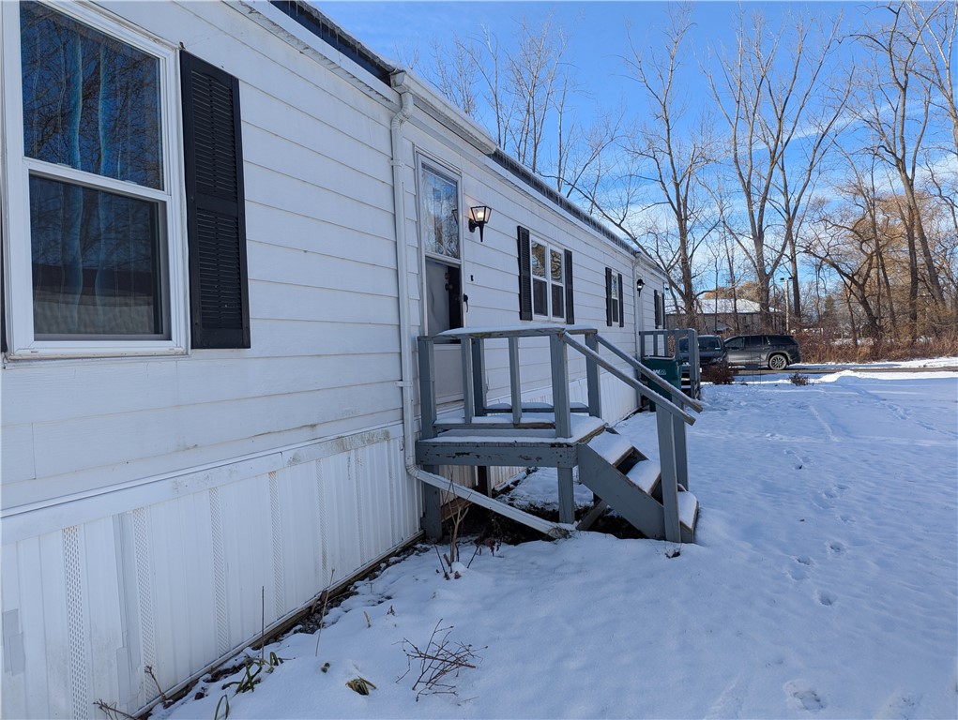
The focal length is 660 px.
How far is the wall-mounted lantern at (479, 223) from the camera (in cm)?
611.8
